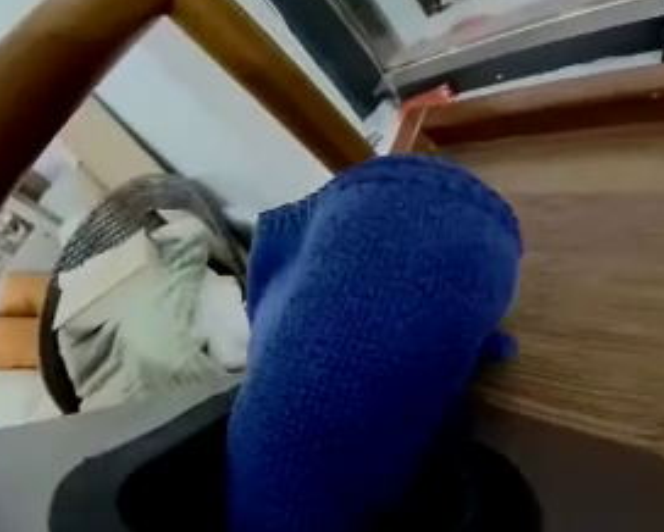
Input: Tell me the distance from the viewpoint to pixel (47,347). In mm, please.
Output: The depth is 670 mm.
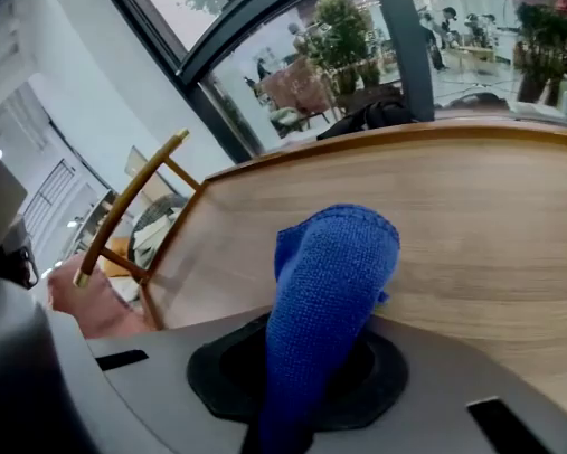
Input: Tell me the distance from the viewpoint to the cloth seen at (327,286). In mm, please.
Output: The depth is 55 mm.
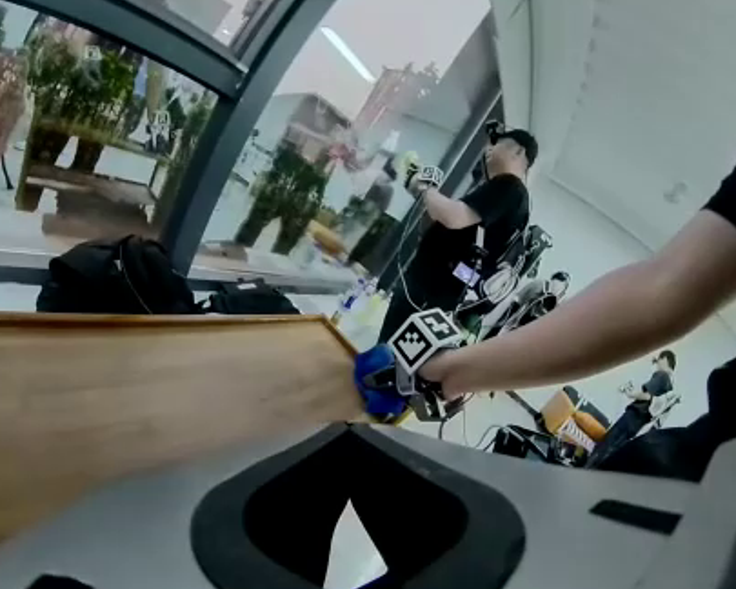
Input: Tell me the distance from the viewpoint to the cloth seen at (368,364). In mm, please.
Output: The depth is 508 mm.
